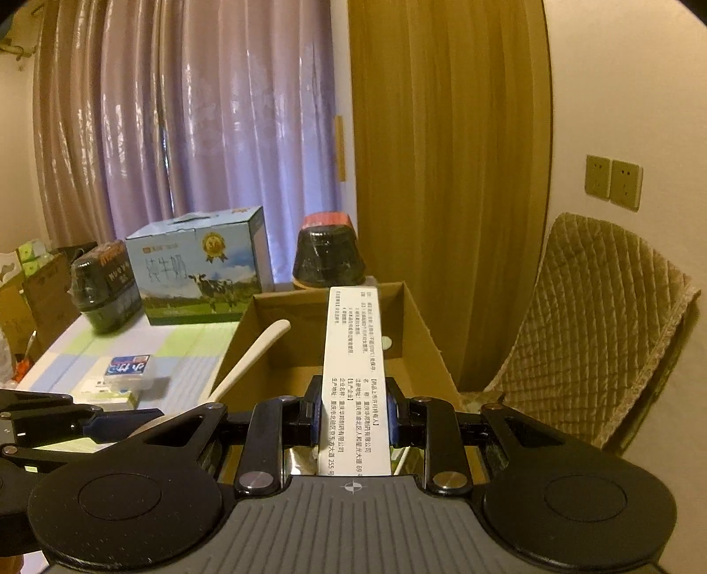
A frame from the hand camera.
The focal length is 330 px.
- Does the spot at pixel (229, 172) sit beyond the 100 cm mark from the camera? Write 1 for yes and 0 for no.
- 1
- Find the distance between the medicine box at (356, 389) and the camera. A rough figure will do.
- 12 cm
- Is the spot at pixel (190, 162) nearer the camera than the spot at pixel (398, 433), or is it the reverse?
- the spot at pixel (398, 433)
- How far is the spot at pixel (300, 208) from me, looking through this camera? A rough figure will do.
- 146 cm
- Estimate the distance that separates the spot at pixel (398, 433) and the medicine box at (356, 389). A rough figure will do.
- 3 cm
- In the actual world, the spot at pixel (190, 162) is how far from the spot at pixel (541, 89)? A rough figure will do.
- 144 cm
